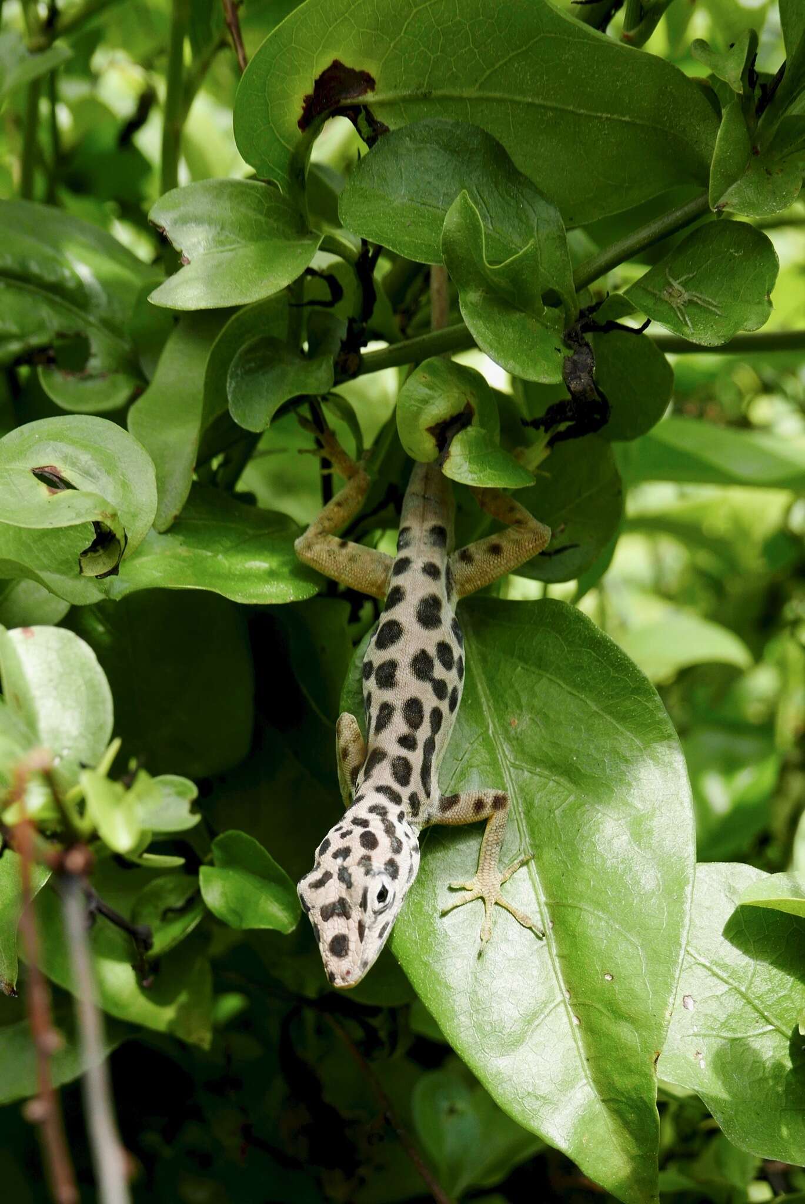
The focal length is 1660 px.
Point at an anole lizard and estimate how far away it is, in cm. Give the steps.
Position in the image: (406, 713)
Opposite edges: (353, 983), (430, 467)
Size in the image = √((430 − 353)² + (983 − 467)²) = 522 px
Real size ≈ 6.9 cm
Depth = focal length × real size / size in the image = 1660 × 6.9 / 522 = 21.9 cm
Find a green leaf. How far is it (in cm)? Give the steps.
Position in the image: (433, 186)
Opposite edges: (356, 166), (565, 238)
Size in the image = √((565 − 356)² + (238 − 166)²) = 221 px
Real size ≈ 2.6 cm
Depth = focal length × real size / size in the image = 1660 × 2.6 / 221 = 19.5 cm
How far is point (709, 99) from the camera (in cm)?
19.7
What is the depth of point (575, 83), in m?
0.193
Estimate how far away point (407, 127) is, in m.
0.192
